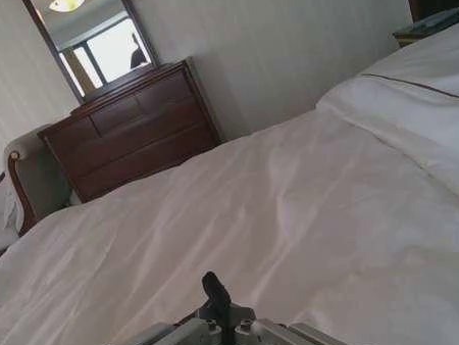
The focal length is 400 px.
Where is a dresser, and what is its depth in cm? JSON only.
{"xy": [150, 125], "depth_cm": 273.6}
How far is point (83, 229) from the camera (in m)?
1.10
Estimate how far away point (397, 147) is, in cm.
73.4
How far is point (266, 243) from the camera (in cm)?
63.0
